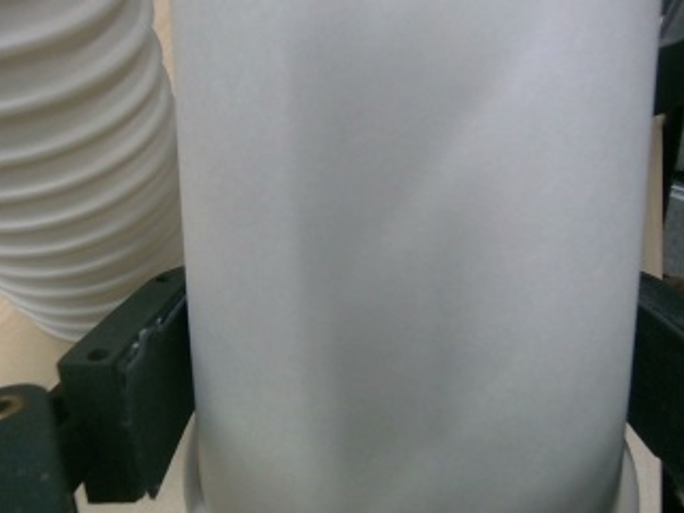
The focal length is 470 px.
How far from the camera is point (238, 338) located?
0.212 ft

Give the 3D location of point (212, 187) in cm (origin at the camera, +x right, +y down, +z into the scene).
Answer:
(-1.7, -0.9, 6.2)

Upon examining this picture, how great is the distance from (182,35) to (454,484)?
70mm

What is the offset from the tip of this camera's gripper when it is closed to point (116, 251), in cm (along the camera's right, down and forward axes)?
(-8.8, -0.9, 4.4)

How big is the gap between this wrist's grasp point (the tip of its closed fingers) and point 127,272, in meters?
0.104

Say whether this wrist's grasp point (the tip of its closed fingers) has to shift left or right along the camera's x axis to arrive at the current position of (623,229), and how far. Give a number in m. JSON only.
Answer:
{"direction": "right", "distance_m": 0.025}

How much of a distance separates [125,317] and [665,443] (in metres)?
0.086

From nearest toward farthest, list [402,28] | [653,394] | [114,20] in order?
[402,28]
[653,394]
[114,20]

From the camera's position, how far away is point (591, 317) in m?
0.060

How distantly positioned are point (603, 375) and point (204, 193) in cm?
6.1

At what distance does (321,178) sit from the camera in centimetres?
5.4

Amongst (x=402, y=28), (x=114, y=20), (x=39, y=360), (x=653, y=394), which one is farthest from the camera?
(x=39, y=360)

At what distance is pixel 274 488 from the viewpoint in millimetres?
67

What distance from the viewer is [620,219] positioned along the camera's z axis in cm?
5.9

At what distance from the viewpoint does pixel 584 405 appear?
0.205ft

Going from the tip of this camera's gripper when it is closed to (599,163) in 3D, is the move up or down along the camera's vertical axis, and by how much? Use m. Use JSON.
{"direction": "up", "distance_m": 0.019}

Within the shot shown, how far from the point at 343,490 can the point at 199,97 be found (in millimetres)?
56

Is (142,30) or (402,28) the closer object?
(402,28)

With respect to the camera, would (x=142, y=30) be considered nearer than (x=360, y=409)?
No

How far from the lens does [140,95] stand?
0.135 metres

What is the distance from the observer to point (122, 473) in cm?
6.9

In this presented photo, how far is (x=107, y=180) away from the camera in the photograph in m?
0.139

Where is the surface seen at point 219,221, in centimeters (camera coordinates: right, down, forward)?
(-1.7, -0.5, 6.3)

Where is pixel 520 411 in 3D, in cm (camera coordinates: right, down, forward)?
(2.3, 2.0, 6.0)

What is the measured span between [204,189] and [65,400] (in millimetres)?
36

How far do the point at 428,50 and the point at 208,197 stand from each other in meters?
0.034
